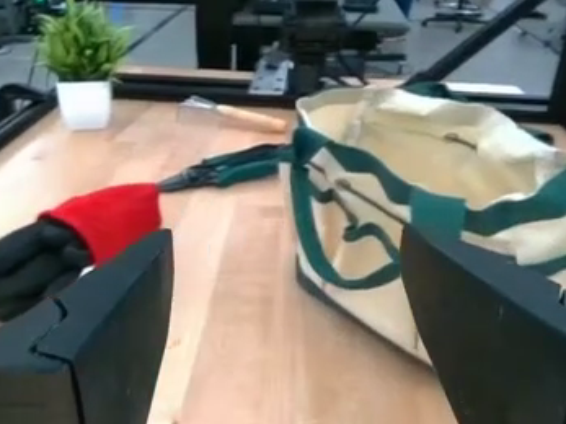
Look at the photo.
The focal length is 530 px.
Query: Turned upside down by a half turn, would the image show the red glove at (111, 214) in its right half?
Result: yes
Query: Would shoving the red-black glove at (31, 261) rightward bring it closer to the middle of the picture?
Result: yes
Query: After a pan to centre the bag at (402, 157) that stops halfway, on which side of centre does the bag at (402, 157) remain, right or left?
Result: right
